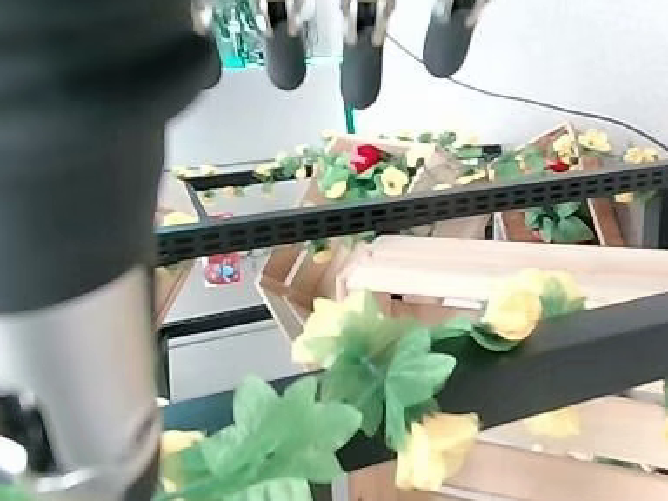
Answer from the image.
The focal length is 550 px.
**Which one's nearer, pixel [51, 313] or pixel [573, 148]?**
Pixel [51, 313]

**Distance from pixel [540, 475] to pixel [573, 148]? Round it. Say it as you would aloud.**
Fifty-seven centimetres

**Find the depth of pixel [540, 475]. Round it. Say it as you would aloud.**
Fifty centimetres

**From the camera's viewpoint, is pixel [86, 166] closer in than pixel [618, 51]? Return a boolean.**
True

